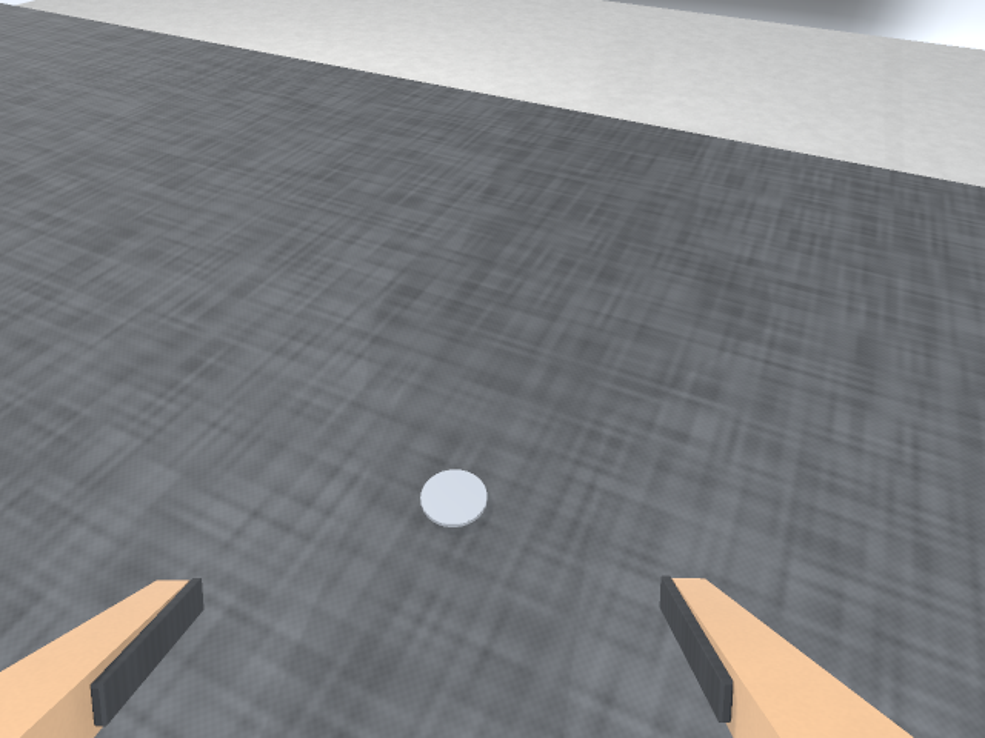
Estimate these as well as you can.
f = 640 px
Lining my fingers up with pixel (x=156, y=266) takes a sideways move of 156 mm left.
Horizontally, pixel (x=157, y=714) is offset from the gripper to the left.
Lining my fingers up with pixel (x=450, y=709) takes a sideways move of 2 mm right.
In the pointing direction, the distance still to close between the jaws and the coin is 81 mm.
Ignoring sideways offset, pixel (x=156, y=266) is ahead of the fingertips along the tool axis by 200 mm.
In the gripper frame, the vertical correction needed to align with pixel (x=157, y=714) is 48 mm down.
In the wrist view, the vertical jog that puts the tool tip in line with pixel (x=450, y=709) is 48 mm down.
